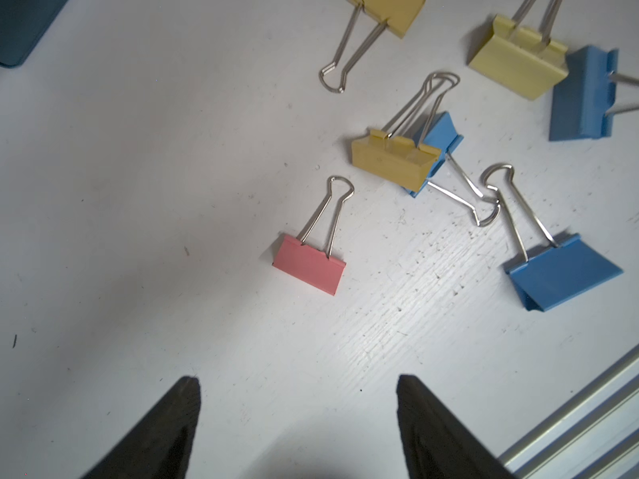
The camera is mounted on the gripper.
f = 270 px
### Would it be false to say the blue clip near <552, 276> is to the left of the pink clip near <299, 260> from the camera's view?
yes

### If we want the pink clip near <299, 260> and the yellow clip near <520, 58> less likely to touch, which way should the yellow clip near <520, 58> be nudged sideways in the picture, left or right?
right

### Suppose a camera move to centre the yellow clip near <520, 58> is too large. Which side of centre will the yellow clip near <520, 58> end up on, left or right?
left

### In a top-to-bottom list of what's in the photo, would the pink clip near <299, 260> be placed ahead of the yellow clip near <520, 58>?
no

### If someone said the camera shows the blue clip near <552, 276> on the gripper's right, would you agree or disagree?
agree

